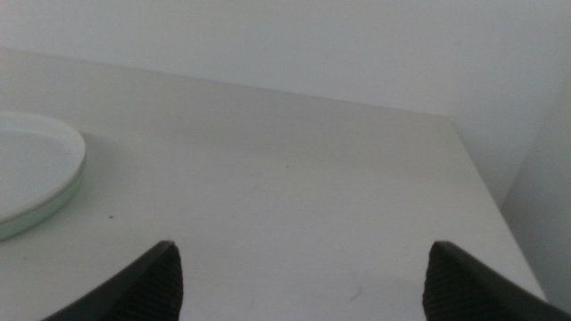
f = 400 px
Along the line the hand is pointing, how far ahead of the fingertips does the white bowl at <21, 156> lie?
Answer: About 10.3 inches.
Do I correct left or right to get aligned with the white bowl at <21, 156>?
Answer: Left.
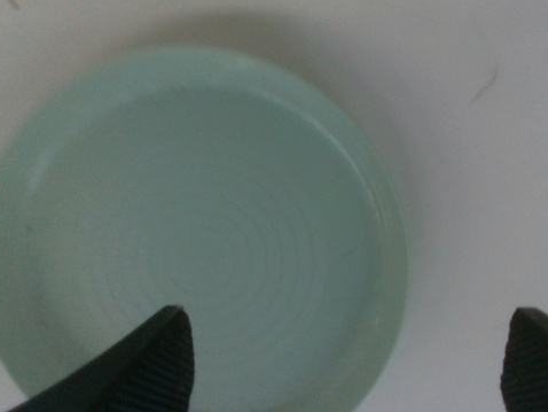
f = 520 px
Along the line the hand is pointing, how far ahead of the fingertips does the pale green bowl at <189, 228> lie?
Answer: About 4.5 inches.
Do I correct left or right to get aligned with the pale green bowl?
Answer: Left.
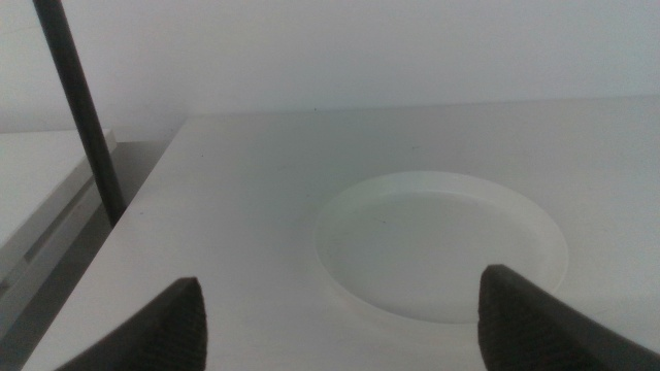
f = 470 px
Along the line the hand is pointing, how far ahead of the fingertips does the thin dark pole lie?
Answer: About 11.2 inches.
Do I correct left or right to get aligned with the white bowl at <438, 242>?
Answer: Right.
